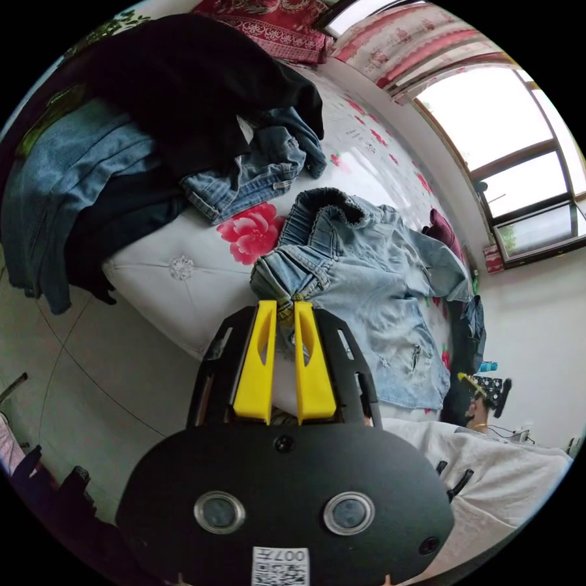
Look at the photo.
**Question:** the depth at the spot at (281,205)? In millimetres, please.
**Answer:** 302 mm or so.

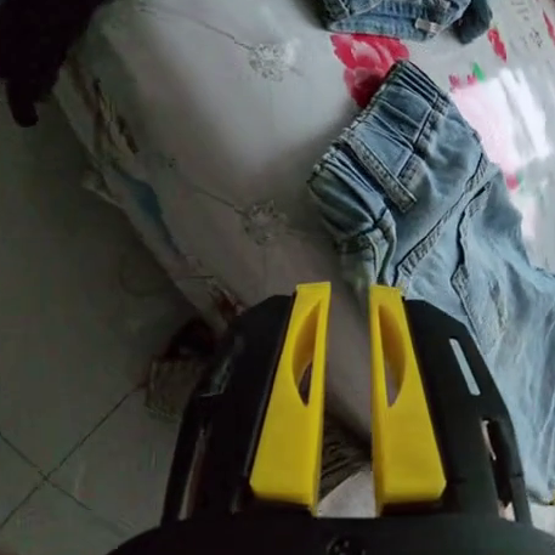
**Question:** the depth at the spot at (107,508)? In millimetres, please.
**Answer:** 770 mm or so.

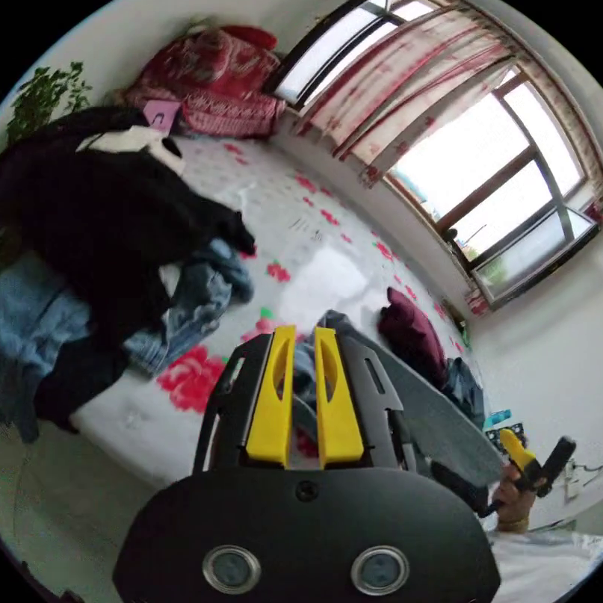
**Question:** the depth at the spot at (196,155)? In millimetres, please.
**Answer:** 793 mm or so.

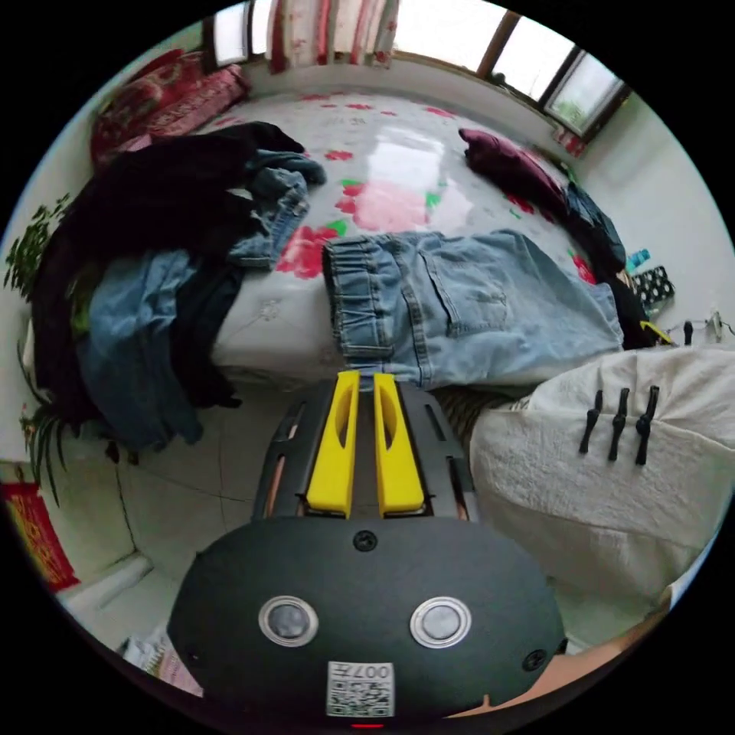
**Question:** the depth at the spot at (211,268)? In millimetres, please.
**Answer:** 254 mm or so.

